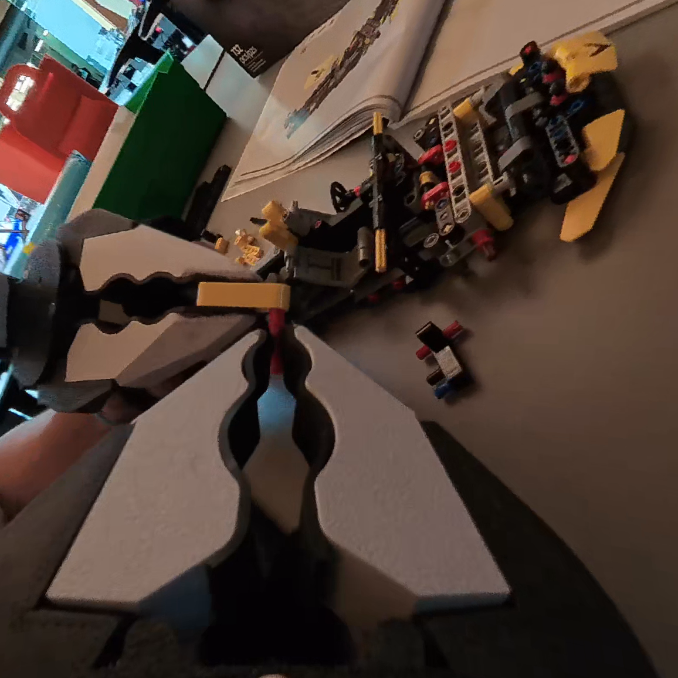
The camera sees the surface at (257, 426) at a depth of 11.3 cm.
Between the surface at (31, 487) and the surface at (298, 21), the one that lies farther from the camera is the surface at (298, 21).
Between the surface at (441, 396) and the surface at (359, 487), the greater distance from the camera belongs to the surface at (441, 396).
